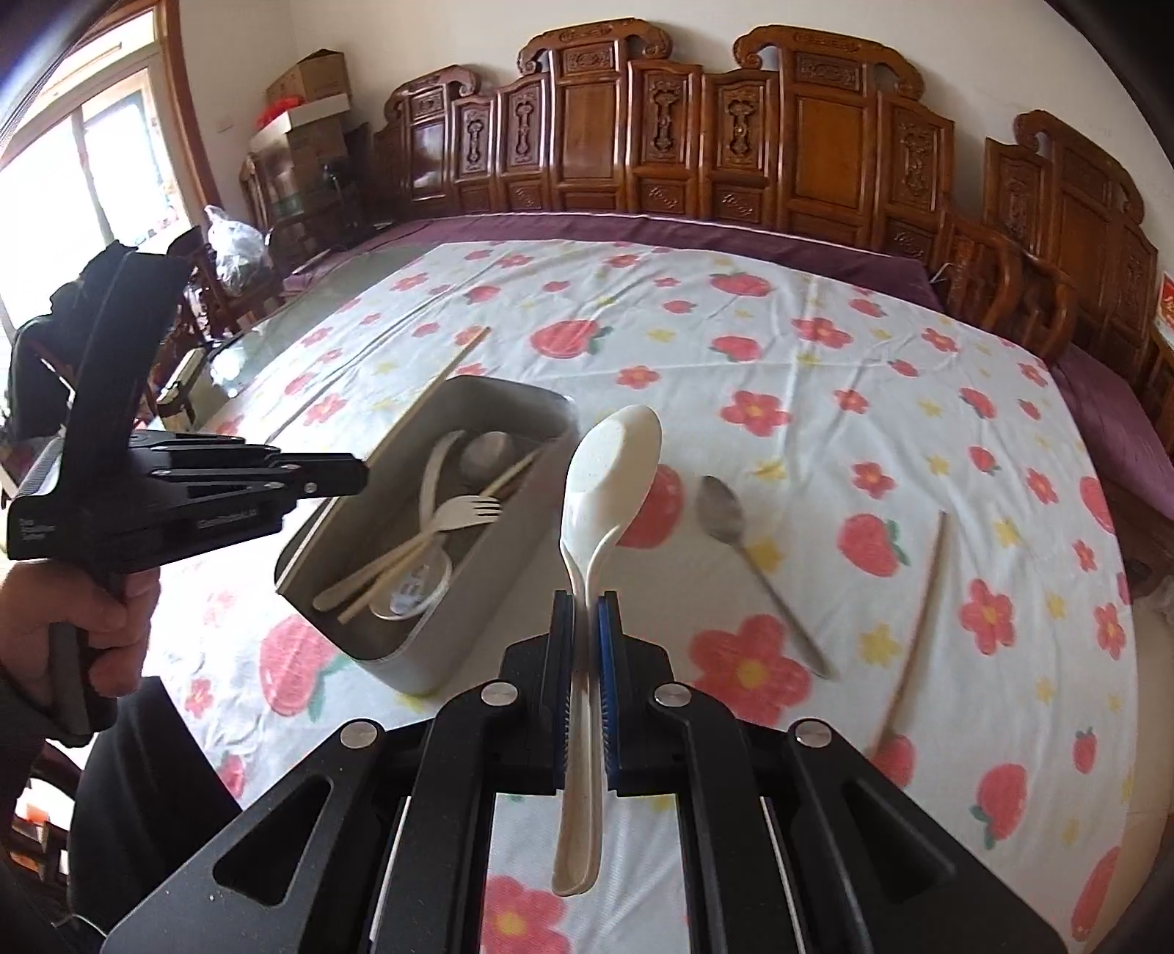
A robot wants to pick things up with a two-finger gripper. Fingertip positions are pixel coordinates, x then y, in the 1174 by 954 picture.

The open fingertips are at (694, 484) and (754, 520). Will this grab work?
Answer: No

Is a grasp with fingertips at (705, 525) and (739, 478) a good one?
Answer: Yes

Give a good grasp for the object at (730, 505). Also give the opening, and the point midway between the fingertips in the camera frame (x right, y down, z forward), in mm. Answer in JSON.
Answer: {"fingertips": [[708, 517], [734, 486]], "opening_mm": 33, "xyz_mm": [90, 4, 286]}

